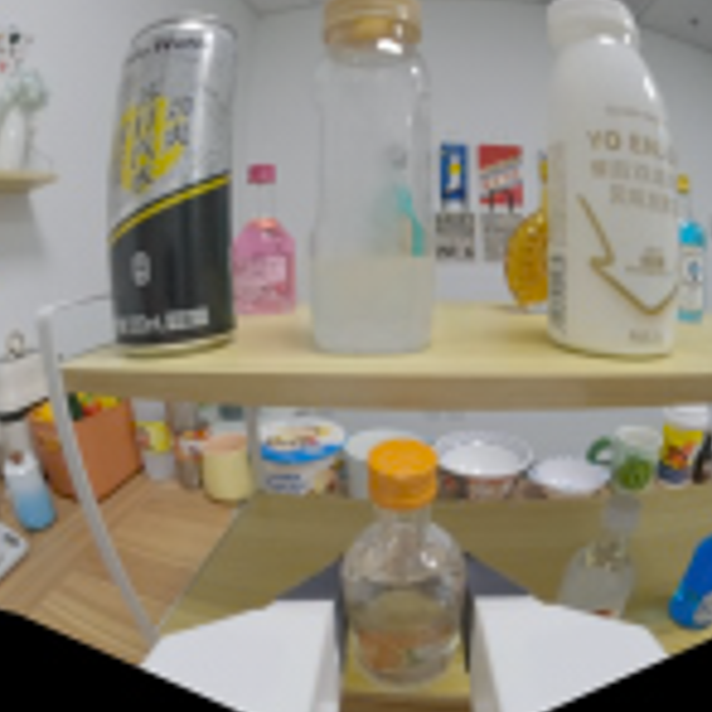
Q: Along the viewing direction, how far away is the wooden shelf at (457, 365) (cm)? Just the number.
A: 12.4
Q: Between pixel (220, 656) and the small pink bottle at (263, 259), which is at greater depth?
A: small pink bottle at (263, 259)
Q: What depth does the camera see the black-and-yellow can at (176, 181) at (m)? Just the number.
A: 0.137
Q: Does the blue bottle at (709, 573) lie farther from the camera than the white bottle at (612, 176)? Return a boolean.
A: true
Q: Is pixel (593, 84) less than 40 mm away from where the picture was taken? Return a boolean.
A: false
